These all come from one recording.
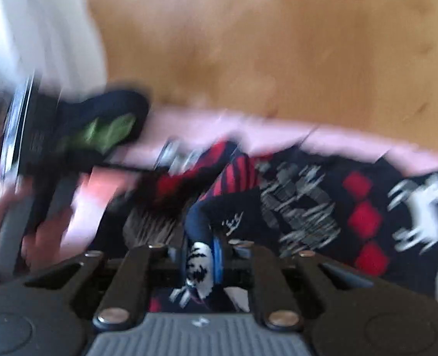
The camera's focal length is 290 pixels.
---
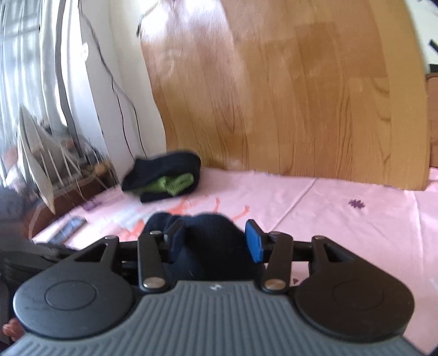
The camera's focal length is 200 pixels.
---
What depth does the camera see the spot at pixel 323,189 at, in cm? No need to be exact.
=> 45
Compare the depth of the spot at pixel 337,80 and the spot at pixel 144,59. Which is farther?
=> spot at pixel 144,59
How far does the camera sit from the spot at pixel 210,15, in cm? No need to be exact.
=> 44
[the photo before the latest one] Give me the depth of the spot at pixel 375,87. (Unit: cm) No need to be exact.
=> 32
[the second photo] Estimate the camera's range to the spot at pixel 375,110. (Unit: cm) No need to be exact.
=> 32
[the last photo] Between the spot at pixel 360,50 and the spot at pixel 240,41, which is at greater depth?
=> spot at pixel 240,41
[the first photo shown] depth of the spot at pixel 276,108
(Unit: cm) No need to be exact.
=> 47
